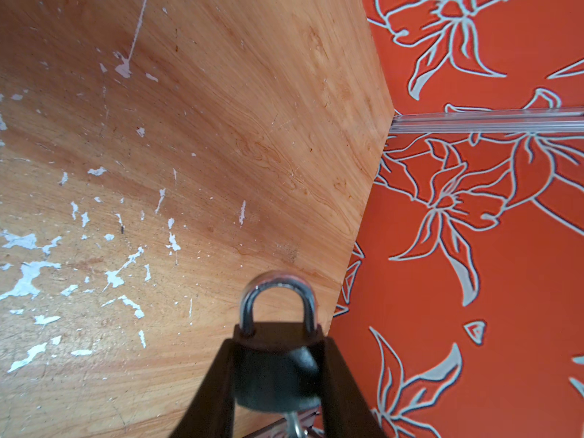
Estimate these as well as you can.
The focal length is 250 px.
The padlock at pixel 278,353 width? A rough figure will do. approximately 3 cm
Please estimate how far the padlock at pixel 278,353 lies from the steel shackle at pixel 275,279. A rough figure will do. approximately 2 cm
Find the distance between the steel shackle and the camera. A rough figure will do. approximately 8 cm
